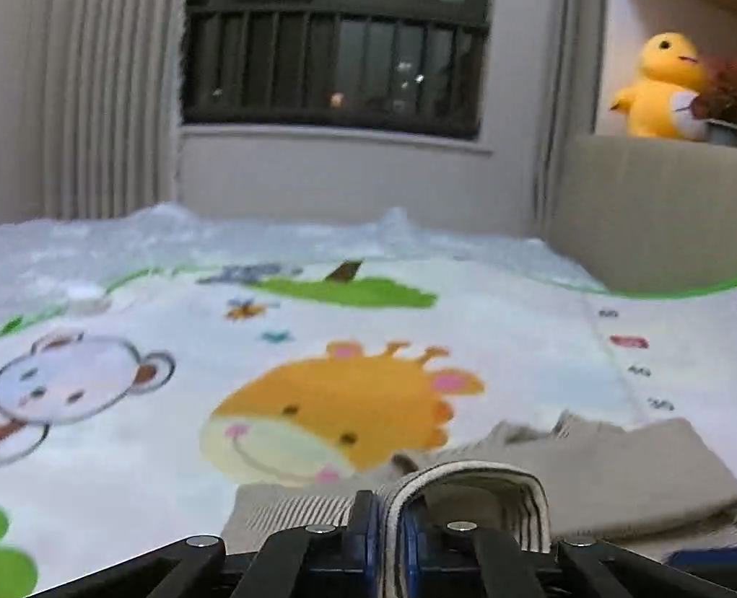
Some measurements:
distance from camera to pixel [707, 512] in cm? 30
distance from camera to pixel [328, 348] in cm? 59
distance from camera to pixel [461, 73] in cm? 220
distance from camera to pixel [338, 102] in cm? 224
